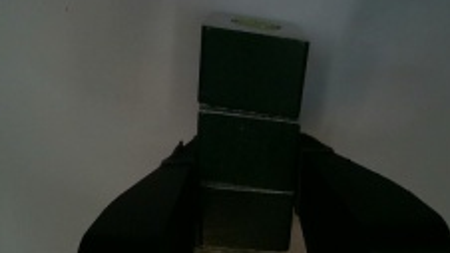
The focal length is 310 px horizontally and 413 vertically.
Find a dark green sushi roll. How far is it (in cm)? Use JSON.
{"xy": [253, 104], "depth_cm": 11.0}
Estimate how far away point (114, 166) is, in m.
0.187
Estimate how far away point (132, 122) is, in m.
0.176
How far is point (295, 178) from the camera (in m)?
0.122
